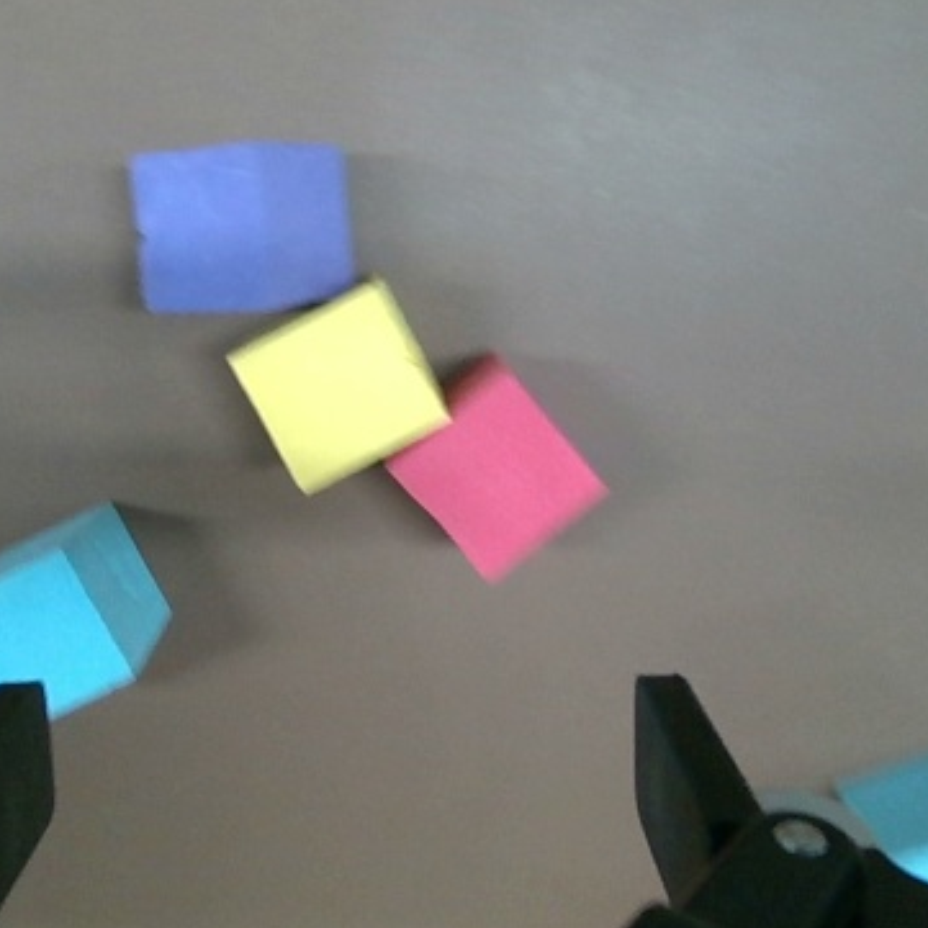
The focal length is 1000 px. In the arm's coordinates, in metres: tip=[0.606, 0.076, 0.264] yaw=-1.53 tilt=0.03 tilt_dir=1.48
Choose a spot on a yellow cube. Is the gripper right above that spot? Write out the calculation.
Yellow cube: pixel (338, 381)
Where the gripper would land: (389, 422)
Gap right in the picture ≈ -0.018 m
Gap up in the picture ≈ 0.017 m
Picture right, in the arm's axes = (cos(yaw), sin(yaw)) = (cos(-1.53), sin(-1.53)) = (0.041, -0.999)
Picture up, in the arm's axes = (-sin(yaw), cos(yaw)) = (0.999, 0.041)
Move = gap right × picture right + gap up × picture up = -0.018 × (0.041, -0.999) + 0.017 × (0.999, 0.041) = (0.016, 0.019) m
Target = tip + move = (0.606, 0.076) + (0.016, 0.019) = (0.622, 0.095) m
Length of the move = √(0.016² + 0.019²) = 0.025 m
Lined up (within 0.02 m)? 0.025 ≥ 0.02, so no
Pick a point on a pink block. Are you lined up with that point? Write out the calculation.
Pink block: pixel (497, 476)
Where the gripper would land: (389, 422)
Gap right in the picture ≈ 0.041 m
Gap up in the picture ≈ -0.023 m
Picture right, in the arm's axes = (cos(yaw), sin(yaw)) = (cos(-1.53), sin(-1.53)) = (0.041, -0.999)
Picture up, in the arm's axes = (-sin(yaw), cos(yaw)) = (0.999, 0.041)
Move = gap right × picture right + gap up × picture up = 0.041 × (0.041, -0.999) + (-0.023) × (0.999, 0.041) = (-0.021, -0.042) m
Target = tip + move = (0.606, 0.076) + (-0.021, -0.042) = (0.585, 0.034) m
Length of the move = √((-0.021)² + (-0.042)²) = 0.047 m
Lined up (within 0.02 m)? 0.047 ≥ 0.02, so no
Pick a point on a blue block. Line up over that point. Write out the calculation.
Blue block: pixel (62, 613)
Where the gripper would land: (389, 422)
Gap right in the picture ≈ -0.126 m
Gap up in the picture ≈ -0.071 m
Picture right, in the arm's axes = (cos(yaw), sin(yaw)) = (cos(-1.53), sin(-1.53)) = (0.041, -0.999)
Picture up, in the arm's axes = (-sin(yaw), cos(yaw)) = (0.999, 0.041)
Move = gap right × picture right + gap up × picture up = -0.126 × (0.041, -0.999) + (-0.071) × (0.999, 0.041) = (-0.076, 0.123) m
Target = tip + move = (0.606, 0.076) + (-0.076, 0.123) = (0.530, 0.199) m
Length of the move = √((-0.076)² + 0.123²) = 0.145 m
Lined up to begin with (within 0.02 m)? 0.145 ≥ 0.02, so no
